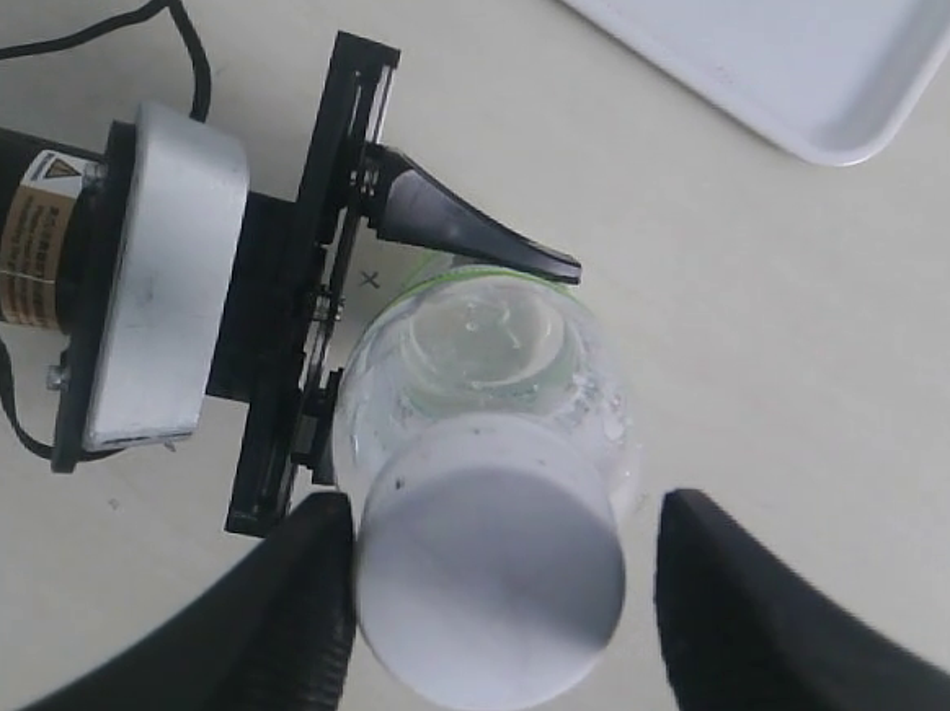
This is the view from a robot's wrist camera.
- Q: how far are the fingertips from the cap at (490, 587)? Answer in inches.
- About 0.7 in.
